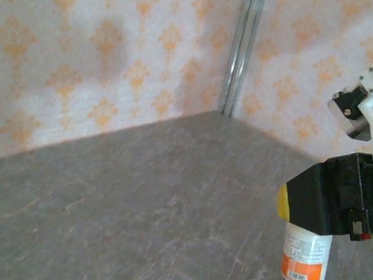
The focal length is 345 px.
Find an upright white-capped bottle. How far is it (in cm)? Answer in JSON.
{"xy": [305, 256], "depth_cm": 32.7}
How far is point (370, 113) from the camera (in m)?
0.267
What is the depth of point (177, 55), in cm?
66.9
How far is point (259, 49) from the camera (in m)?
0.758
